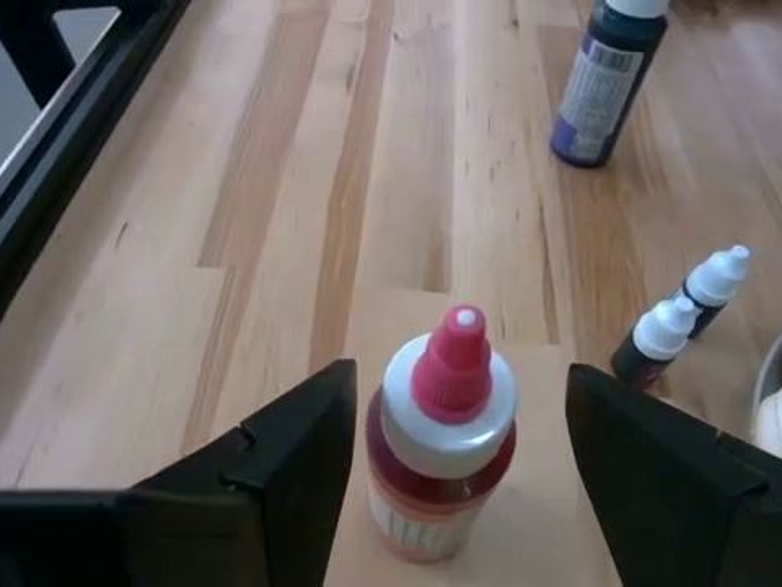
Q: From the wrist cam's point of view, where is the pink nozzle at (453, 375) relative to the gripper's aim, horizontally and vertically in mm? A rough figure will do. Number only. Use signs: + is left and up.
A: (+5, +8)
